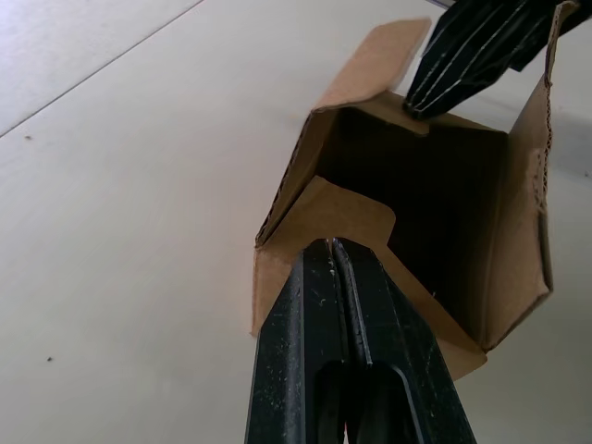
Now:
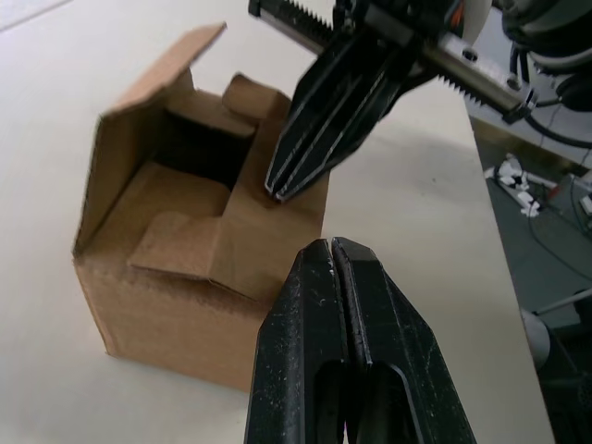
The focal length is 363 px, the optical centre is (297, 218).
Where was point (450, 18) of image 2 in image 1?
out of view
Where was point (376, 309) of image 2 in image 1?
on the gripper
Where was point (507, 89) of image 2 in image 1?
out of view
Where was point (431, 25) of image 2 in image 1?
out of view
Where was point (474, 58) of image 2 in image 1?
out of view
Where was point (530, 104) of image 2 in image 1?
out of view
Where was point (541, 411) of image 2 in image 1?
out of view
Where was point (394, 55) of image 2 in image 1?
out of view
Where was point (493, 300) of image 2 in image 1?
out of view
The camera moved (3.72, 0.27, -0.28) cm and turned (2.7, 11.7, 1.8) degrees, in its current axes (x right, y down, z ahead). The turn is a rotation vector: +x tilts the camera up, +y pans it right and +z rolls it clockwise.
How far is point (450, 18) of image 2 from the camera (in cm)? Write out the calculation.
In image 1: out of view, so can't triangulate
Estimated depth ~ 12.6 cm
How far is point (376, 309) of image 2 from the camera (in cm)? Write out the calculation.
In image 1: it moves with the camera, so can't triangulate
Estimated depth ~ 6.3 cm
